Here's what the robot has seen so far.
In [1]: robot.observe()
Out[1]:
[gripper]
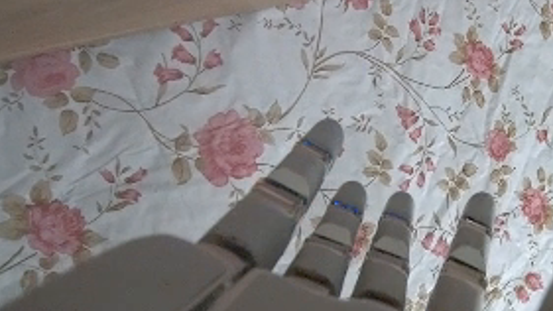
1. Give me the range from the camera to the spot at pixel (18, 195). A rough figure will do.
I'd estimate 57 centimetres.
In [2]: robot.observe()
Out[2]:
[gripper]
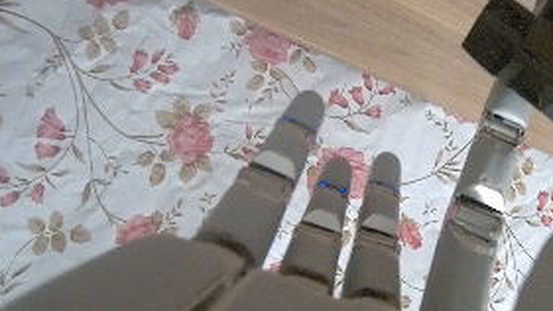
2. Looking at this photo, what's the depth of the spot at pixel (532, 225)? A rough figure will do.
56 centimetres, roughly.
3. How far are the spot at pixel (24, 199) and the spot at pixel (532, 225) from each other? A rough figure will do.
65 centimetres or so.
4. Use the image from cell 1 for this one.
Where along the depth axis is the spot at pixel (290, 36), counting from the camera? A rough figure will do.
Roughly 61 centimetres from the viewpoint.
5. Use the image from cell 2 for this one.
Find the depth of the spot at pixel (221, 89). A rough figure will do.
The camera is 64 centimetres from the spot at pixel (221, 89).
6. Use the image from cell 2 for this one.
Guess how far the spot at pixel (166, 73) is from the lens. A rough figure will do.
Approximately 65 centimetres.
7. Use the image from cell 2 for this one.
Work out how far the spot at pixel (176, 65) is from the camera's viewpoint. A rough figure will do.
Its depth is about 65 centimetres.
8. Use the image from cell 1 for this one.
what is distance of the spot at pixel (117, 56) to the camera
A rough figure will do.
Somewhere near 59 centimetres.
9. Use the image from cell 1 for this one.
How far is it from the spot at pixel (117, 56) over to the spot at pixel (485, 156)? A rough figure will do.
I'd say 49 centimetres.
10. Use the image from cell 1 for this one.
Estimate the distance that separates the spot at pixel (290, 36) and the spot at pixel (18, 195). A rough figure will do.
34 centimetres
